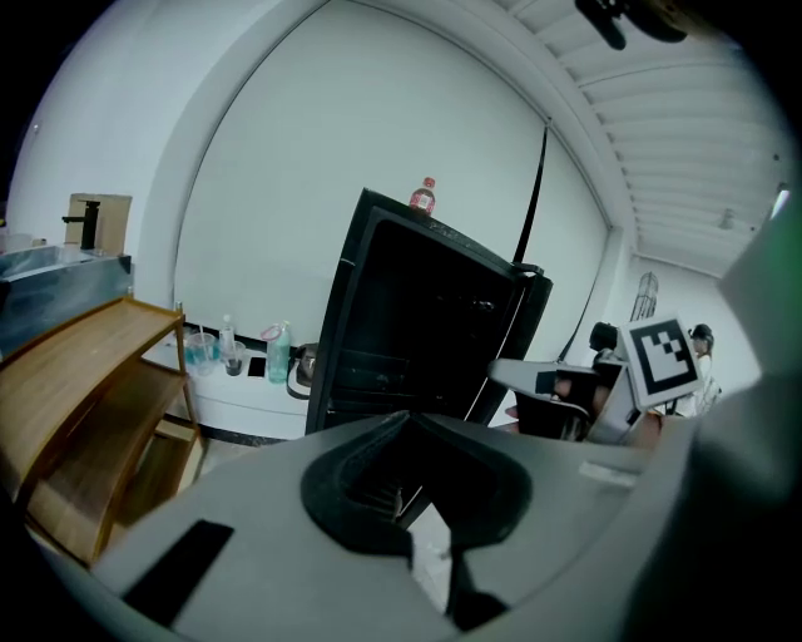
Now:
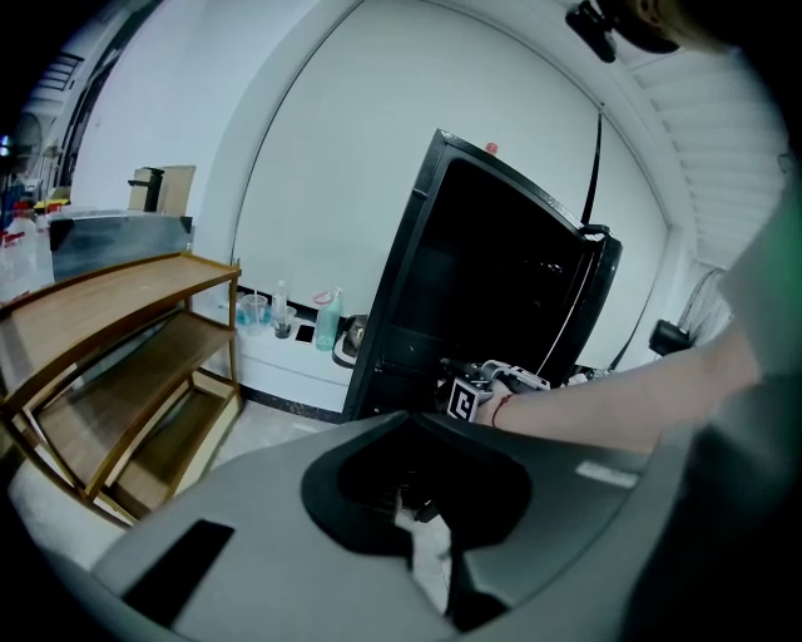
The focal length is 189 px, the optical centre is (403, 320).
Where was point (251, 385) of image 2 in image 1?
[210, 424]
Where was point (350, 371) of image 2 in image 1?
[306, 402]
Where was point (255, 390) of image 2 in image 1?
[215, 429]
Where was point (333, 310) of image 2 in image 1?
[282, 344]
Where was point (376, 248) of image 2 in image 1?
[321, 276]
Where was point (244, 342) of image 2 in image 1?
[197, 383]
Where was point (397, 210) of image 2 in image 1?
[341, 236]
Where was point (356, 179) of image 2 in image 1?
[297, 205]
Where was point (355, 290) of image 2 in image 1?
[302, 318]
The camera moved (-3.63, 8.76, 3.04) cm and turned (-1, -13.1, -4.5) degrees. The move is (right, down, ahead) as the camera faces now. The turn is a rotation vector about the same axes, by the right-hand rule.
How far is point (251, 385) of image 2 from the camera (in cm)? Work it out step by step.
Same point in image 1: (210, 424)
Lens distortion: too large to triangulate
Depth by eye ≈ 73.9 cm
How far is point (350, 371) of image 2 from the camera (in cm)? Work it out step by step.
Same point in image 1: (306, 402)
Lens distortion: too large to triangulate
Depth by eye ≈ 76.6 cm
